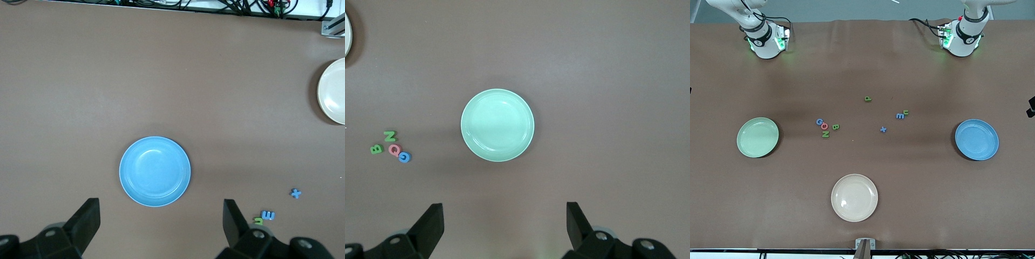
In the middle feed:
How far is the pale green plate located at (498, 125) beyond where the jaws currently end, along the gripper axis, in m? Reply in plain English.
About 0.425 metres, forward only.

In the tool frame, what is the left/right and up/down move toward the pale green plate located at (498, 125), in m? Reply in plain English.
Translate 0.042 metres left and 0.026 metres up.

